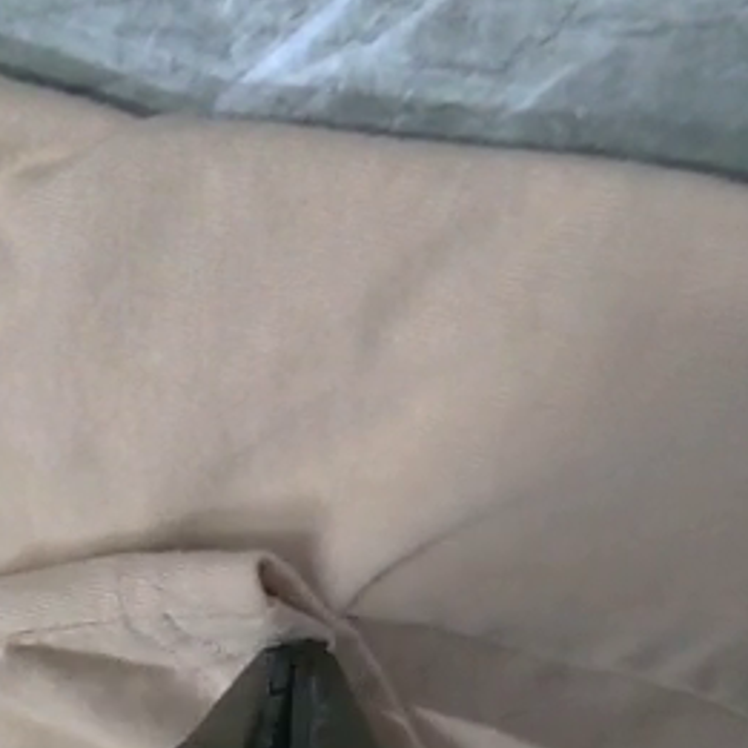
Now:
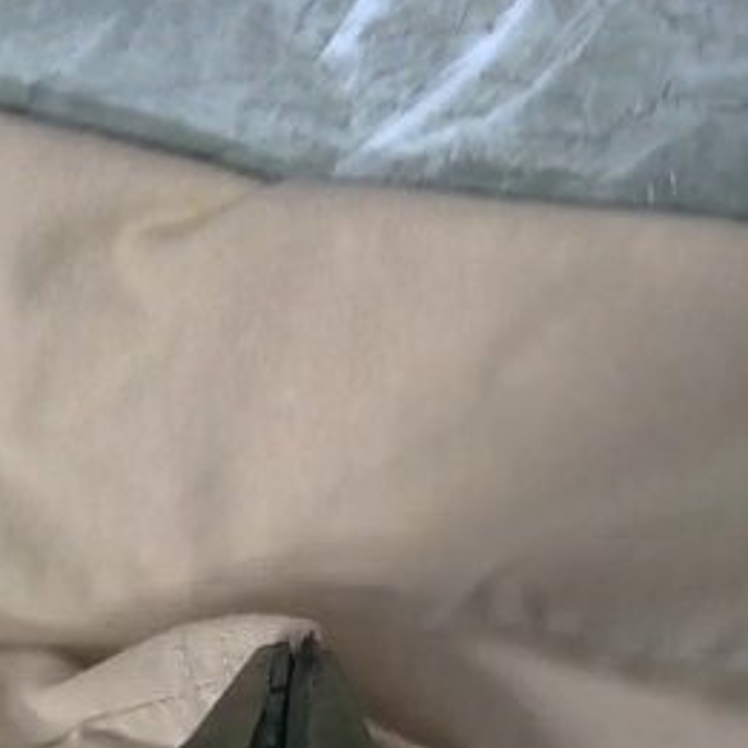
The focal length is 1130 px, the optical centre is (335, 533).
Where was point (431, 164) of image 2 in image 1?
[317, 98]
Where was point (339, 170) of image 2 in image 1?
[221, 105]
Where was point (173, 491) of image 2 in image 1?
[58, 454]
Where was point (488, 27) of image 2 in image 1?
out of view
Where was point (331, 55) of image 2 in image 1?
out of view
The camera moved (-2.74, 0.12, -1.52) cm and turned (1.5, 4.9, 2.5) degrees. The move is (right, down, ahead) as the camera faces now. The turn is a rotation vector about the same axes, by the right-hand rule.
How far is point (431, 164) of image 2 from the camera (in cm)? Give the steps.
Match in image 1: (317, 98)
Lens distortion: small
Corrected for the turn = (317, 98) rotated by (-1.5, -4.9, -2.5) degrees = (202, 133)
Parallax in x = 202 − 431 = -229 px
Pixels from centre = 202 − 335 = -133 px
Depth = (focal length × move right − pixels from centre × move ahead) / parallax = (1130 × (-2.74) − (-133) × (-1.52)) / (-229) = (-3096.2 − 202.16) / (-229) = -3298.36 / (-229) = 14.4 cm
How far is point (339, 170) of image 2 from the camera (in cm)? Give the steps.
Match in image 1: (221, 105)
Lens distortion: small
Corrected for the turn = (221, 105) rotated by (-1.5, -4.9, -2.5) degrees = (106, 141)
Parallax in x = 106 − 339 = -233 px
Pixels from centre = 106 − 335 = -229 px
Depth = (focal length × move right − pixels from centre × move ahead) / parallax = (1130 × (-2.74) − (-229) × (-1.52)) / (-233) = (-3096.2 − 348.08) / (-233) = -3444.28 / (-233) = 14.8 cm
